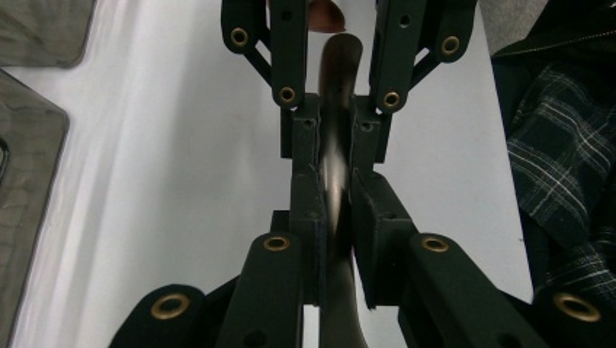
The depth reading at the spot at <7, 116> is 148 mm.
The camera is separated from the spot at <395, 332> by 157 mm.
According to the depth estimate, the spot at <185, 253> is 167 mm from the camera.
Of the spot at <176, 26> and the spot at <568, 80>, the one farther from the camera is the spot at <568, 80>.
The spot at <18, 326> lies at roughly 155 mm from the camera.
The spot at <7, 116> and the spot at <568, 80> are 385 mm apart.
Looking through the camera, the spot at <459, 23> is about 79 mm away.
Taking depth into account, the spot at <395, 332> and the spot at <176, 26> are 228 mm apart.
